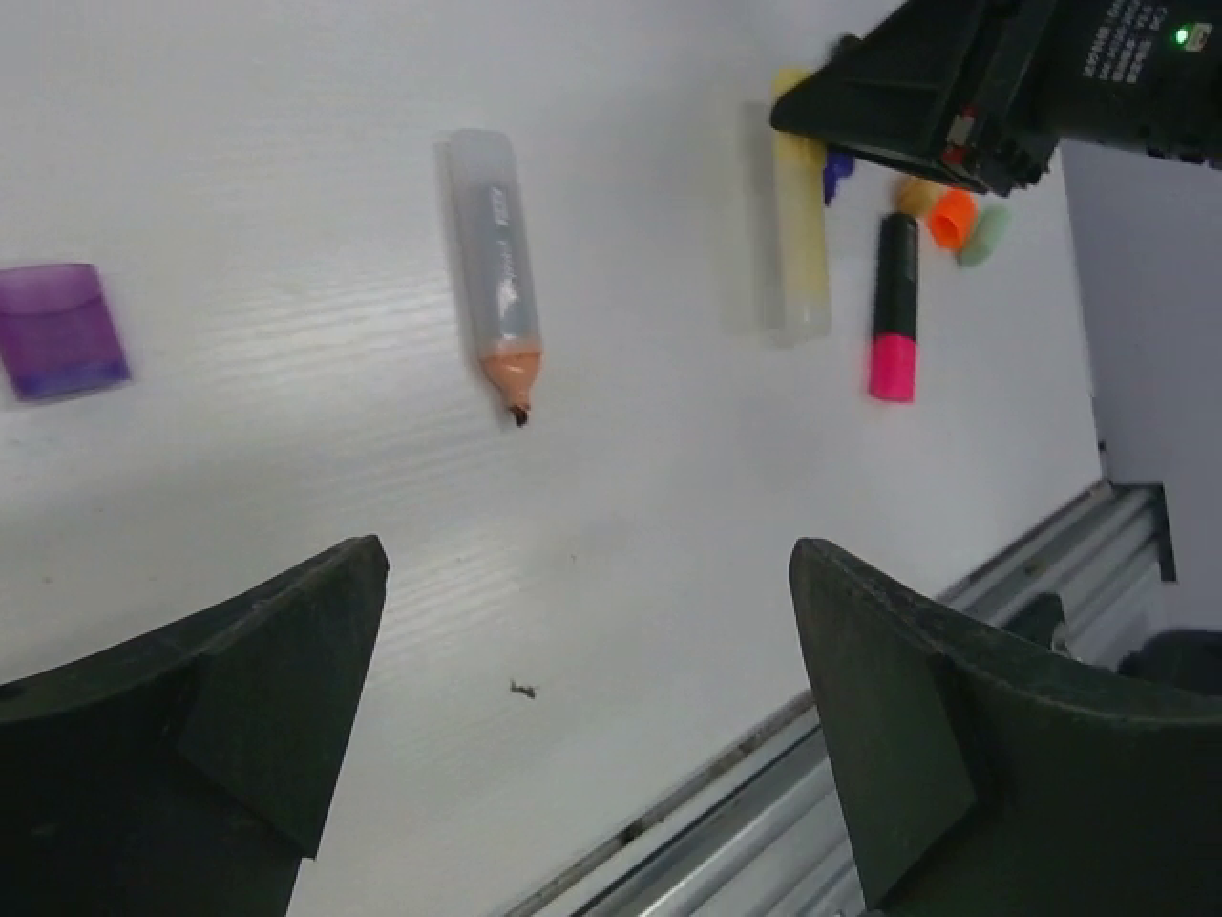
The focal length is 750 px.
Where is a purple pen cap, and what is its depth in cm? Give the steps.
Pixel: (62, 348)
Endpoints: (49, 265), (69, 394)
Size in pixels = sqrt((69 - 49)^2 + (394 - 265)^2) = 131 px
Real size ≈ 3.2 cm
Distance = focal length * real size / size in pixels = 750 * 3.2 / 131 = 18.3 cm
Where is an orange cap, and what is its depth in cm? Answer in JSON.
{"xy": [951, 218], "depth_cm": 43.6}
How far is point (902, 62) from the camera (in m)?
0.280
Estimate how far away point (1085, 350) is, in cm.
57.6
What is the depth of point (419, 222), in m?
0.253
